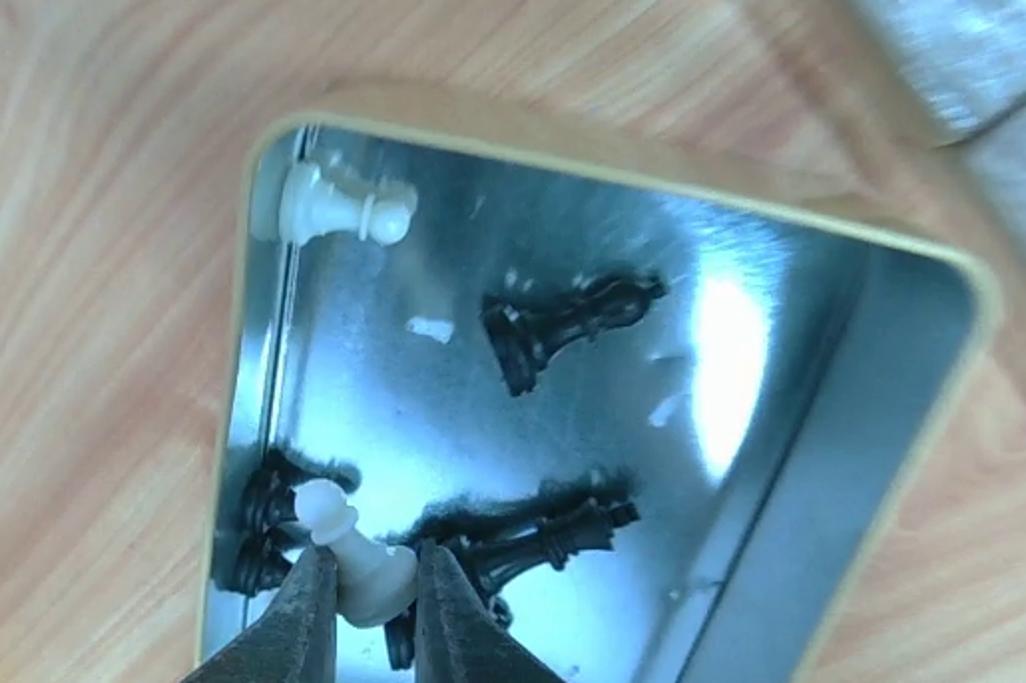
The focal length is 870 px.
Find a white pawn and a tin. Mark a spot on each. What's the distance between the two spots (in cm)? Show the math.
White pawn: at (349, 540), depth: about 13.6 cm
Tin: at (803, 494), depth: about 17.9 cm
Gap across the image: about 9.3 cm
Depth gap = 17.9 - 13.6 = 4.3 cm
Total distance = sqrt(gap across the image^2 + depth gap^2) = sqrt(9.3^2 + 4.3^2) = 10.2 cm
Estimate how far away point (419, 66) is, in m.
0.166
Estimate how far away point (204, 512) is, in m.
0.222
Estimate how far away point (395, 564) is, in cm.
13.3
